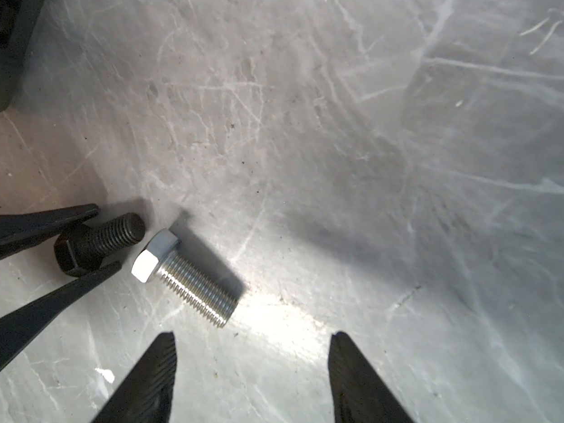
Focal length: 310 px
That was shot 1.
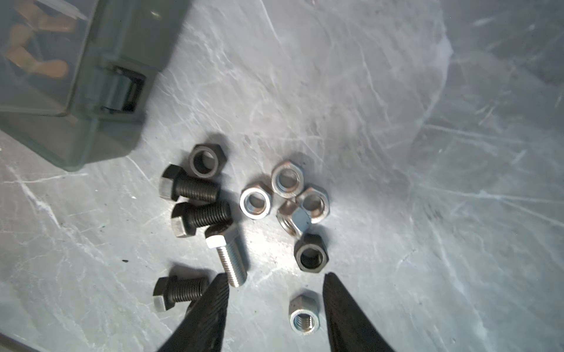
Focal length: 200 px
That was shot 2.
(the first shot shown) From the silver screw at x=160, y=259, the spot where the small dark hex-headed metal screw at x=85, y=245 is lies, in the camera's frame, 4 centimeters left, 0 centimeters up and 2 centimeters forward.
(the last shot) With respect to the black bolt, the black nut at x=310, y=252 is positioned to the right in the frame.
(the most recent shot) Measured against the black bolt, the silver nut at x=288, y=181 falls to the right in the image.
